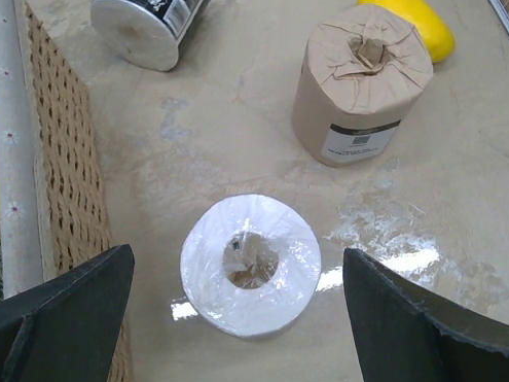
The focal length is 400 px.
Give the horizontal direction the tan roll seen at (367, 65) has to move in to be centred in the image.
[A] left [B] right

[A] left

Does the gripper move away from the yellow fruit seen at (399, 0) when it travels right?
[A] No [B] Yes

[A] No

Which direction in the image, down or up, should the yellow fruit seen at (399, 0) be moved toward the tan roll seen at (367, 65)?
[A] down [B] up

[A] down

